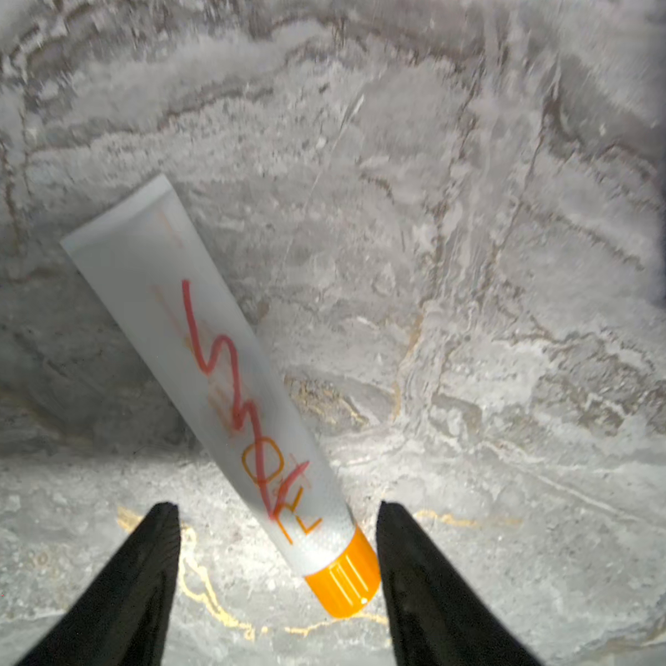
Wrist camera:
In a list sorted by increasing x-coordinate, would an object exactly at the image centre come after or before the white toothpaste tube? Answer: after
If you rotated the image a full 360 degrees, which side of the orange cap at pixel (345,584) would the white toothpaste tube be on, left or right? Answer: left
